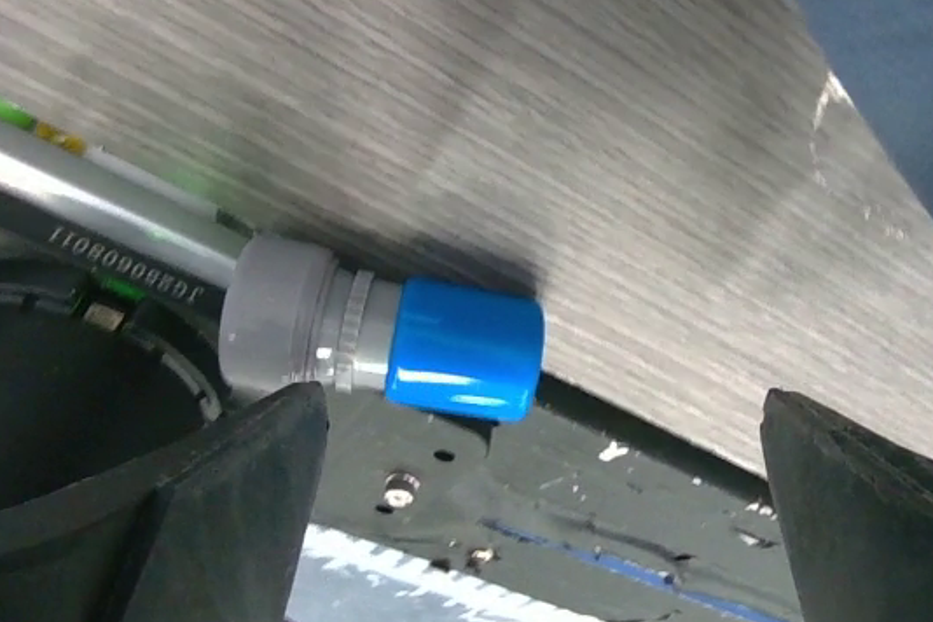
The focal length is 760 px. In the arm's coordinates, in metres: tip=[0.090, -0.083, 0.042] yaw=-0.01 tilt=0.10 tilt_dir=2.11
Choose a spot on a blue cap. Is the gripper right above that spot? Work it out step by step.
Blue cap: at (467, 350)
Where the gripper would land: (542, 349)
Offset right in the image ≈ -0.015 m
Offset up in the image ≈ 0.002 m
Image right, in the arm's axes = (cos(yaw), sin(yaw)) = (cos(-0.01), sin(-0.01)) = (1.000, -0.010)
Image up, in the arm's axes = (-sin(yaw), cos(yaw)) = (0.010, 1.000)
Move = offset right × image right + offset up × image up = -0.015 × (1.000, -0.010) + 0.002 × (0.010, 1.000) = (-0.015, 0.002) m
Target = tip + move = (0.090, -0.083) + (-0.015, 0.002) = (0.075, -0.081) m
Distance to move = √((-0.015)² + 0.002²) = 0.015 m
Lined up (within 0.02 m)? 0.015 < 0.02, so yes
